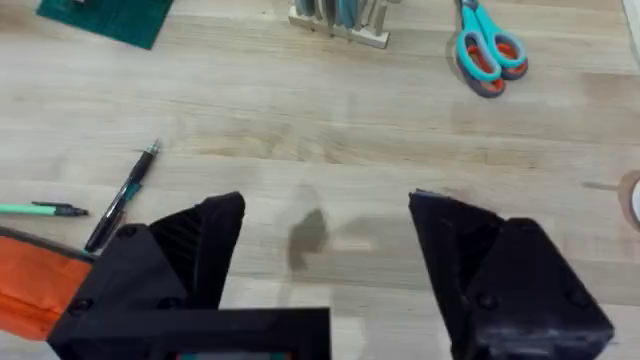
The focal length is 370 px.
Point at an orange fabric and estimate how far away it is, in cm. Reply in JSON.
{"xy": [43, 276], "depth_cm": 34.6}
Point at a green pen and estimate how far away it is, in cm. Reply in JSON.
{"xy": [50, 209], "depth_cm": 41.4}
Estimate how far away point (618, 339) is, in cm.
39.0
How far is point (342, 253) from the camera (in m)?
0.410
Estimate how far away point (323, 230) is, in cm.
41.5
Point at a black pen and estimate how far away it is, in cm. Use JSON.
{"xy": [103, 230], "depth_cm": 41.0}
